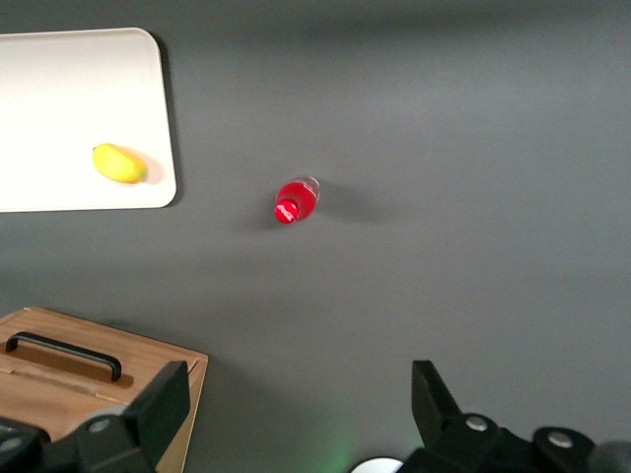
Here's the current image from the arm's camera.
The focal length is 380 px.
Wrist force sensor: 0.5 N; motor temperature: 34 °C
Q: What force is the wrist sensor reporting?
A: The wrist sensor is reporting a force of 0.5 N.
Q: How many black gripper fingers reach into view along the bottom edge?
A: Two fingers
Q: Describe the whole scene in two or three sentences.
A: A plain grey surface holds a white tray with a yellow fruit on it, and a small bottle with a red cap lies near the middle. A brown cabinet-like object is at the lower left, and parts of a black gripper show along the bottom edge.
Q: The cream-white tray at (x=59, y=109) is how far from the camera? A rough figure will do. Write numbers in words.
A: Five hundred ninety-three millimetres
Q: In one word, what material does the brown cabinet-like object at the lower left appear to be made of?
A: Wood
